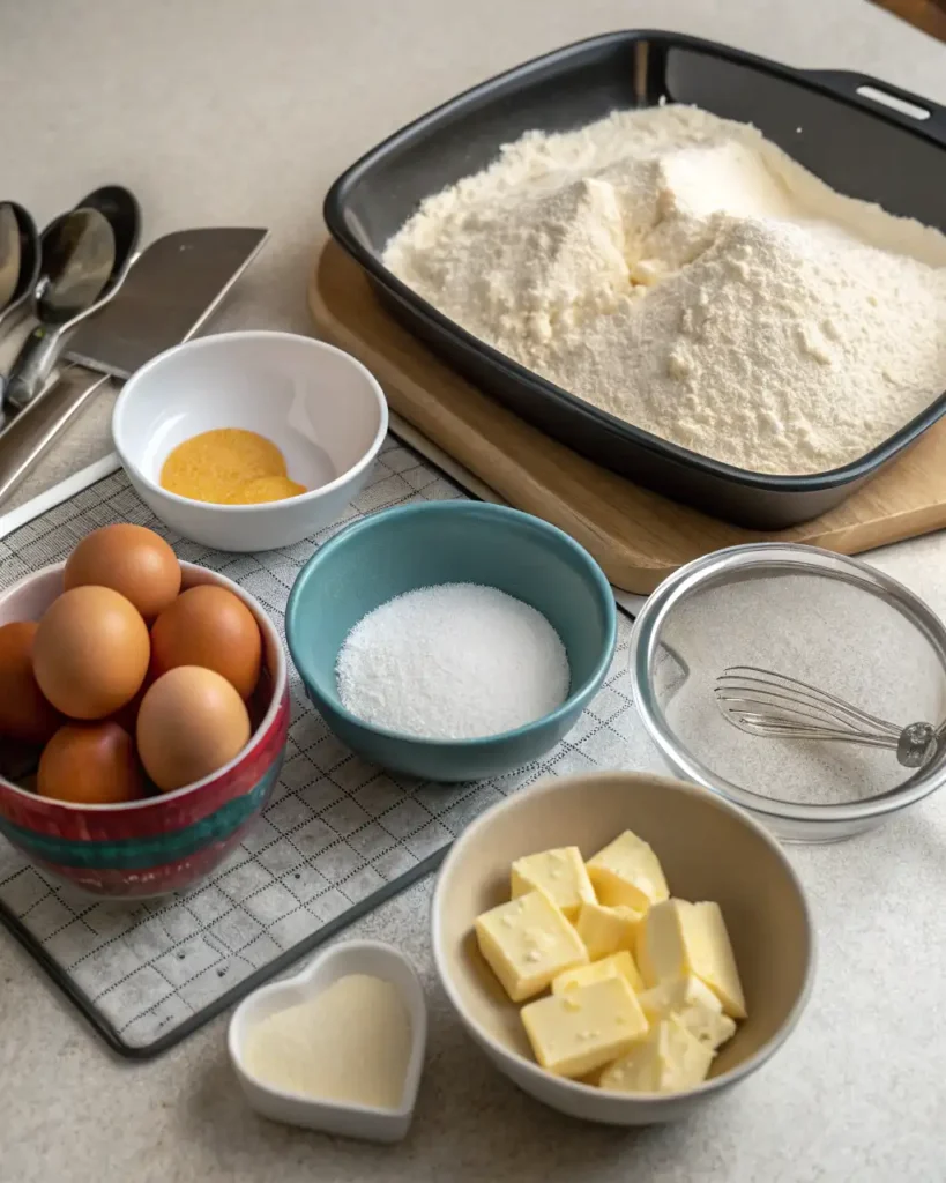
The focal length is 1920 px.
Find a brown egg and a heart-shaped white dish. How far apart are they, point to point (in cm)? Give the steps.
Brown egg: pixel (90, 652), depth ≈ 68.4 cm
Heart-shaped white dish: pixel (307, 990), depth ≈ 69.3 cm
Gap in the image plane ≈ 14.4 cm
Depth gap = 69.3 − 68.4 = 0.9 cm
Straight-line distance = √(gap in the image plane² + depth gap²) = √(14.4² + 0.9²) = 14.4 cm
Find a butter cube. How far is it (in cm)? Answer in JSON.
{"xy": [585, 1026], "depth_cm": 64.9}
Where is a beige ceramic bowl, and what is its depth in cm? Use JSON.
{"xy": [691, 872], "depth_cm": 71.1}
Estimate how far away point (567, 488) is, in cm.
90.6
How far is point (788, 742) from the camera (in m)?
0.80
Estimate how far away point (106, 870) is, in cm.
69.2
